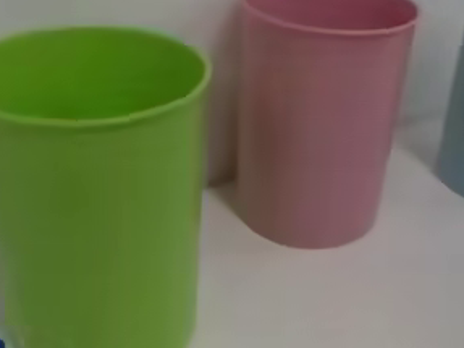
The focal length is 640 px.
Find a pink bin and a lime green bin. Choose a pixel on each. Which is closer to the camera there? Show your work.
Pink bin: at (320, 84), depth ≈ 53.0 cm
Lime green bin: at (91, 175), depth ≈ 37.1 cm
Comparison: 37.1 < 53.0
Closer: lime green bin
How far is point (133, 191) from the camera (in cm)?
38.7
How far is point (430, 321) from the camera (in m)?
0.535
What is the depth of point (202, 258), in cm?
60.2
